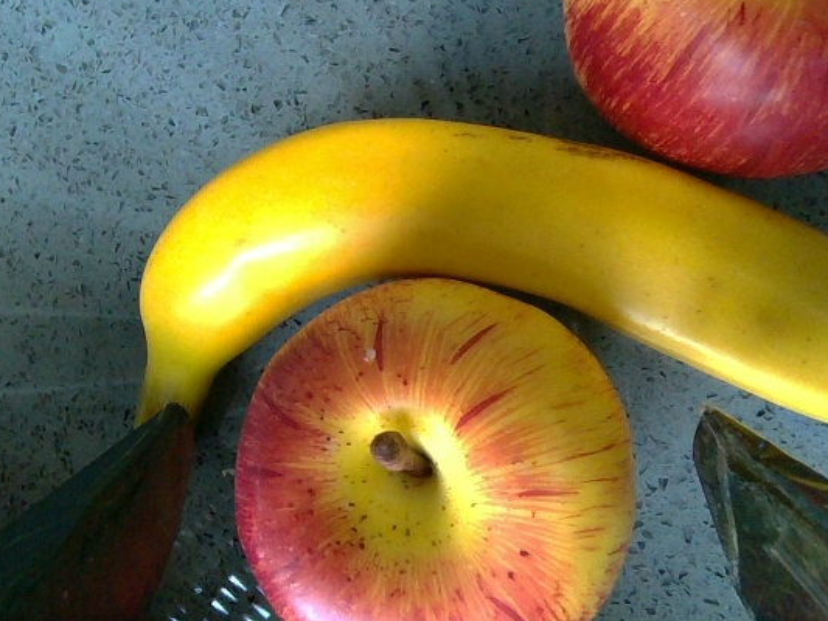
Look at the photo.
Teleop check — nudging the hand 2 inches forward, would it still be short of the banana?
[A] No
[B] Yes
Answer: A
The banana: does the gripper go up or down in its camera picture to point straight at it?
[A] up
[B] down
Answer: A
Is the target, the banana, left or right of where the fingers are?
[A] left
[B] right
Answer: B
